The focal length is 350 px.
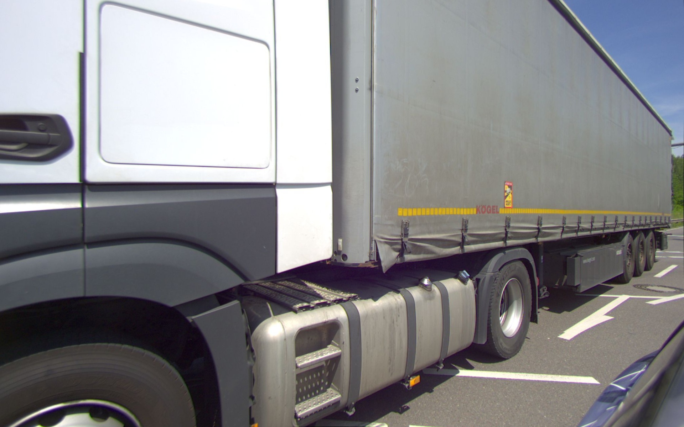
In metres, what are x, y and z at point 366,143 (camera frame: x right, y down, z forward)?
(0.17, -0.36, 2.01)

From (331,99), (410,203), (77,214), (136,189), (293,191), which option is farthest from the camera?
(410,203)

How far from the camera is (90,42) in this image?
1269 millimetres

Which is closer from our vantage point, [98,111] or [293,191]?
[98,111]

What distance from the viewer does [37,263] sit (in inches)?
46.0

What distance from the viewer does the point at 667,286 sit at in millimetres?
6875

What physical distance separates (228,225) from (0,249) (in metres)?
0.74

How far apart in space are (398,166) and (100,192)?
1.61 m

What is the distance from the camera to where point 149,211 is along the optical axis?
140 centimetres

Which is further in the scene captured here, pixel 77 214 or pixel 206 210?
pixel 206 210

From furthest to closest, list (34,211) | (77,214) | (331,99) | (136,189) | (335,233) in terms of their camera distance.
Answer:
(335,233)
(331,99)
(136,189)
(77,214)
(34,211)

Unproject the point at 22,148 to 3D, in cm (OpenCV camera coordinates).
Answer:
(-104, -19, 117)

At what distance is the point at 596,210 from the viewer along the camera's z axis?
18.4 ft

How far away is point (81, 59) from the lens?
4.13 ft

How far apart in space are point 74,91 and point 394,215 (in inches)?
69.0

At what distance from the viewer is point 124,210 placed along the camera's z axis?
53.5 inches

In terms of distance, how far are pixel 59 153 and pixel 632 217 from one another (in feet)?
29.2

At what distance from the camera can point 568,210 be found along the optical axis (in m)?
4.75

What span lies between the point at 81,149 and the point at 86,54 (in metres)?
0.32

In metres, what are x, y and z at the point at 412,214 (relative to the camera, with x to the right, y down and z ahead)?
(0.52, 0.03, 2.47)

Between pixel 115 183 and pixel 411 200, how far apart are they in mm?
1795

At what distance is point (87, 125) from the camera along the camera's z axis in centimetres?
129

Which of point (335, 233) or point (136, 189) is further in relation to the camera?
point (335, 233)
